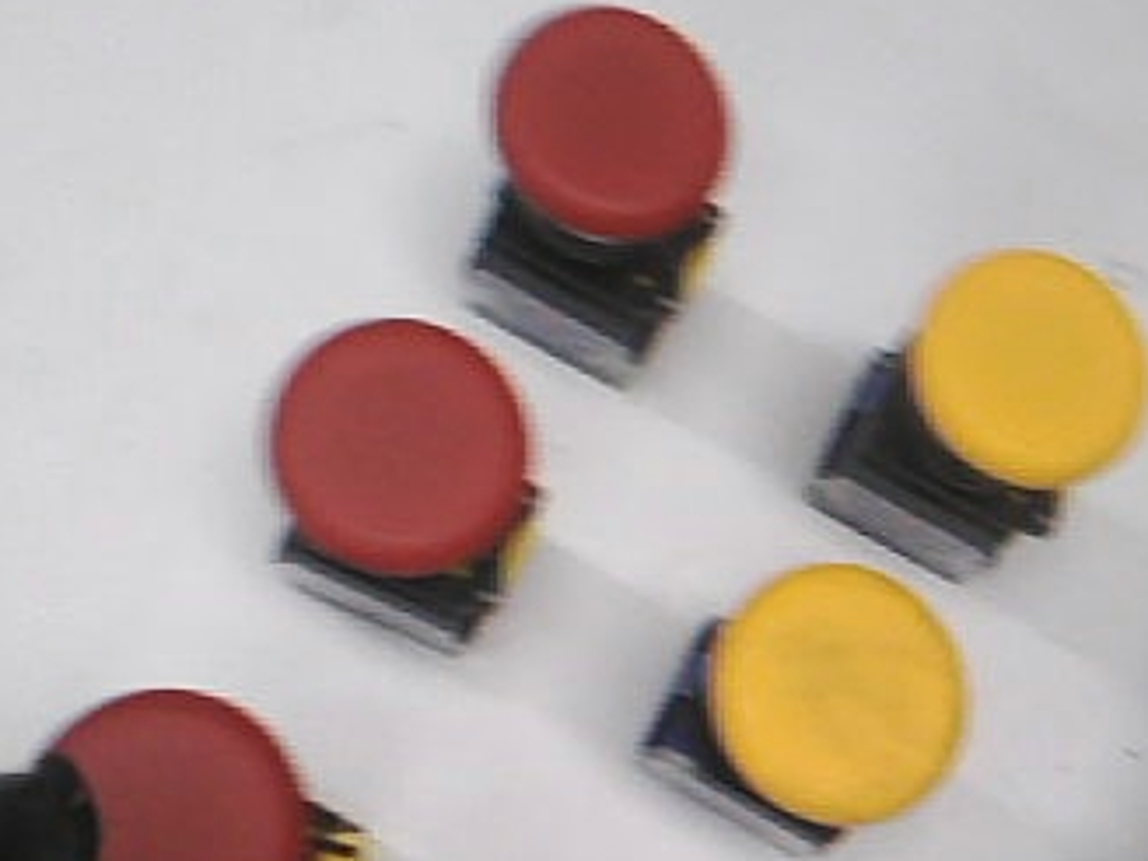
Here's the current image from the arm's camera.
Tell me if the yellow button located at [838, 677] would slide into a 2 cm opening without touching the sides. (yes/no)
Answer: no
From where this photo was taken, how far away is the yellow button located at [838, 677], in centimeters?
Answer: 25.0 cm
